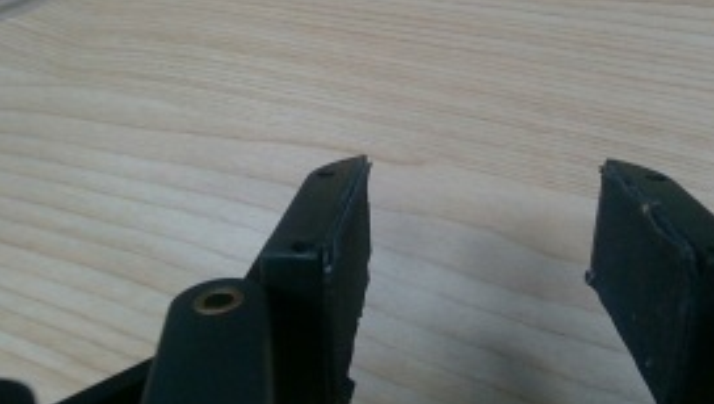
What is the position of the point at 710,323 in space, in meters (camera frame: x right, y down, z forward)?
(0.045, 0.016, 0.069)

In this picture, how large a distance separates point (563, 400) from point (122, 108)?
0.497ft

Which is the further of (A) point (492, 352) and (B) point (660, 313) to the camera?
(A) point (492, 352)

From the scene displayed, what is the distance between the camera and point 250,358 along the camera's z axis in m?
0.063

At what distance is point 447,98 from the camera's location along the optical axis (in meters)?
0.168

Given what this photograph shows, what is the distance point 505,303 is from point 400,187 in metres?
0.042

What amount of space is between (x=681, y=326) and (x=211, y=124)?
0.141 m

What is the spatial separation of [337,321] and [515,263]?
71 mm

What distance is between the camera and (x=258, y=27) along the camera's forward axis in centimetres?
19.8

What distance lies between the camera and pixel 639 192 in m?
0.085

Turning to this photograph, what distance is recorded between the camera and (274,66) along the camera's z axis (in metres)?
0.186

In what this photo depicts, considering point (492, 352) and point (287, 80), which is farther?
point (287, 80)

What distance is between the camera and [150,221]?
15.9cm

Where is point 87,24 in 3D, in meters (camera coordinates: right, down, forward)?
(-0.094, -0.063, 0.210)

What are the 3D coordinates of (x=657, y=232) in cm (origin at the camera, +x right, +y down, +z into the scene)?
(4.3, 0.4, 7.6)

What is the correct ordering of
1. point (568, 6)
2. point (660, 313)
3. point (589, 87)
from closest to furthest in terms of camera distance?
1. point (660, 313)
2. point (589, 87)
3. point (568, 6)

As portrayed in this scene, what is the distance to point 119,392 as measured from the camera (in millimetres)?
72

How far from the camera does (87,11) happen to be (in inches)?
8.46

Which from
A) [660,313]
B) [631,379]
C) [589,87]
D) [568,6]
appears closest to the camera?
[660,313]

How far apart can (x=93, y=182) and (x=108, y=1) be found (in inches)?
3.31

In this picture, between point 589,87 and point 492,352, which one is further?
point 589,87

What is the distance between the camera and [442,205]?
148 millimetres

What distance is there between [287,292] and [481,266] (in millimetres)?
73
